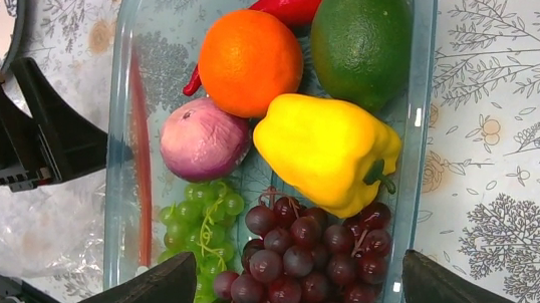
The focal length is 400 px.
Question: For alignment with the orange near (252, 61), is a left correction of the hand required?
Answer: yes

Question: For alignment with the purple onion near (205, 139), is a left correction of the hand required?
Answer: yes

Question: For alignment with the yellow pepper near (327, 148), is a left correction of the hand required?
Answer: no

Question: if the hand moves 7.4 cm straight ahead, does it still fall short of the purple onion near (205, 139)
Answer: yes

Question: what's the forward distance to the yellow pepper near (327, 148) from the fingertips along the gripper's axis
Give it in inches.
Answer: 3.8 in forward.

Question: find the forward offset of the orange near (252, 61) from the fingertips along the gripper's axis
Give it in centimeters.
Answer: 16.0 cm forward.

